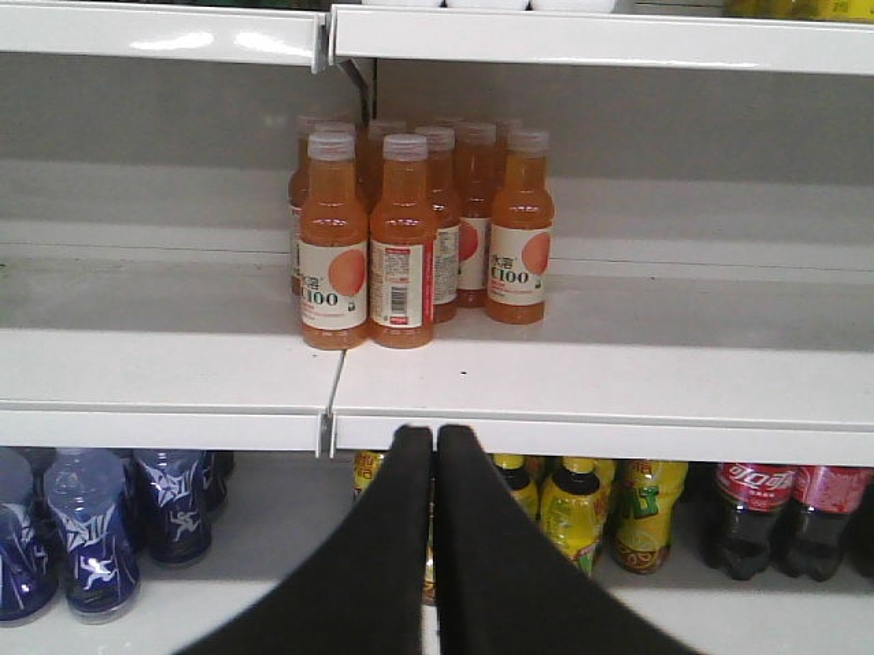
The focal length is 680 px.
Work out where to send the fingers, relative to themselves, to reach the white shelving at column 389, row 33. 0.024 meters to the left, 0.078 meters up, 0.359 meters forward
